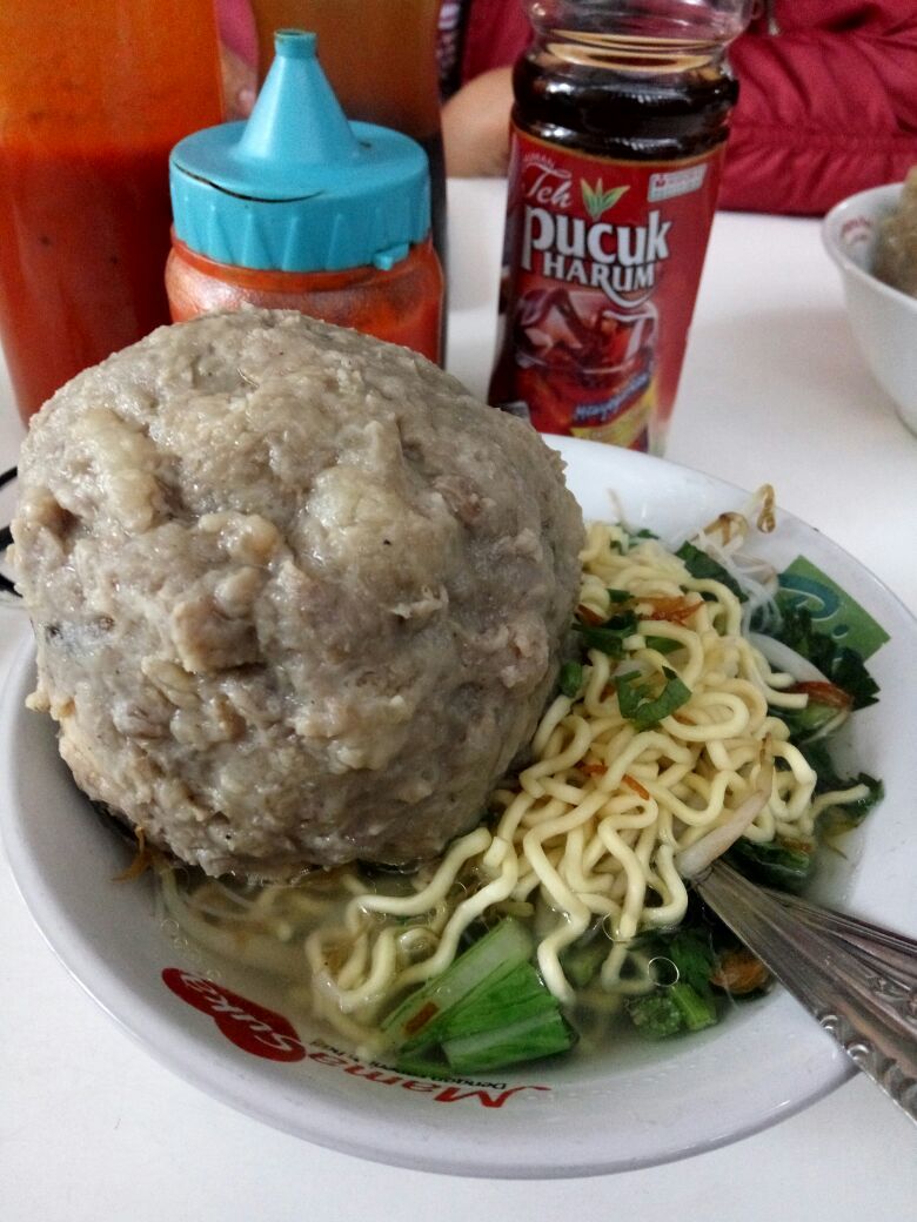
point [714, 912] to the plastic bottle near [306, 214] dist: 19 centimeters
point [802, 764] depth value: 36 centimeters
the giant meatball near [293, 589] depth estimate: 28 centimeters
